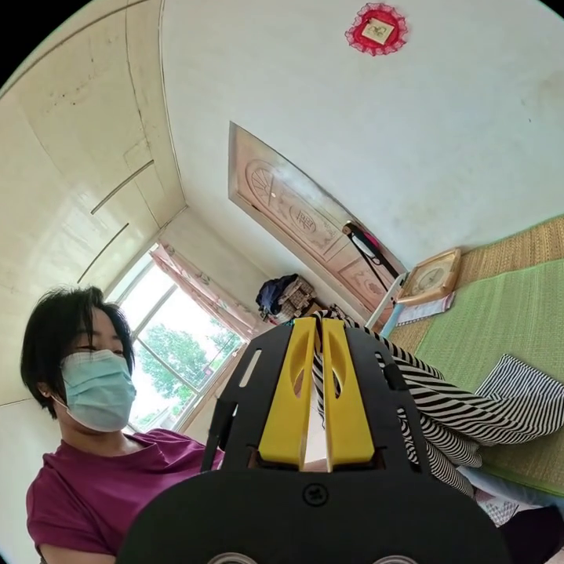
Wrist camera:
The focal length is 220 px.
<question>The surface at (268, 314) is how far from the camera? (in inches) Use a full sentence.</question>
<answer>The range from the camera to the surface at (268, 314) is 118.0in.</answer>
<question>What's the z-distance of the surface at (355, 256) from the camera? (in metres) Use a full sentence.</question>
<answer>The surface at (355, 256) sits 1.925m from the camera.</answer>
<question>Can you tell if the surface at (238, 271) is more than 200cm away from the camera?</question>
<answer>yes</answer>
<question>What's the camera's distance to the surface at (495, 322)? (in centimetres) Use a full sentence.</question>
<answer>From the viewpoint of this photo, the surface at (495, 322) is 54.4cm away.</answer>
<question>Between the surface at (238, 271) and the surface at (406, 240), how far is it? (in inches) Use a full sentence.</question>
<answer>The distance separating the surface at (406, 240) and the surface at (238, 271) is roughly 111.3in.</answer>
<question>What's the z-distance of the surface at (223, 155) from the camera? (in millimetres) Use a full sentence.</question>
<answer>The surface at (223, 155) appears at a camera distance of 2064mm.</answer>
